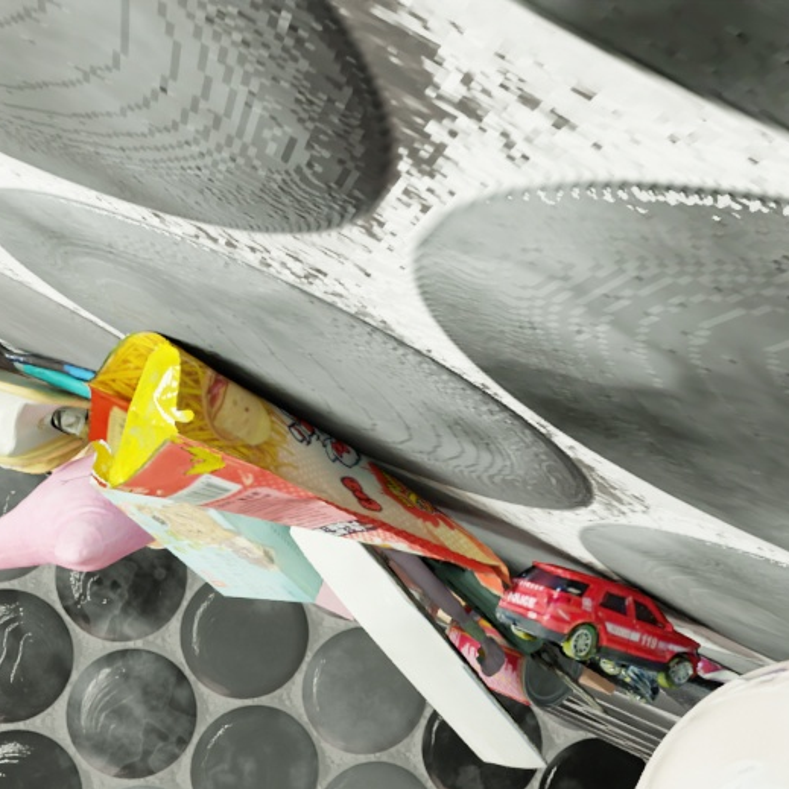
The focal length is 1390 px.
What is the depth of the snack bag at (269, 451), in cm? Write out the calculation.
Edges: (104, 359), (501, 592)
True span ≈ 22.6 cm
Span in pixels = √((501 − 104)² + (592 − 359)²) = 460 px
Depth = focal length × true span ÷ span in pixels = 1390 × 22.6 ÷ 460 = 68.3 cm
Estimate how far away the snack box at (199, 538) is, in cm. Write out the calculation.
Edges: (101, 489), (321, 595)
True span ≈ 15.3 cm
Span in pixels = √((321 − 101)² + (595 − 489)²) = 244 px
Depth = focal length × true span ÷ span in pixels = 1390 × 15.3 ÷ 244 = 87.2 cm
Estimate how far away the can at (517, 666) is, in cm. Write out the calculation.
Edges: (445, 629), (575, 691)
True span ≈ 11.1 cm
Span in pixels = √((575 − 445)² + (691 − 629)²) = 144 px
Depth = focal length × true span ÷ span in pixels = 1390 × 11.1 ÷ 144 = 107.1 cm
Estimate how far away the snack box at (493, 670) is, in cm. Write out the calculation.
Edges: (439, 607), (610, 695)
True span ≈ 16.4 cm
Span in pixels = √((610 − 439)² + (695 − 607)²) = 192 px
Depth = focal length × true span ÷ span in pixels = 1390 × 16.4 ÷ 192 = 118.7 cm
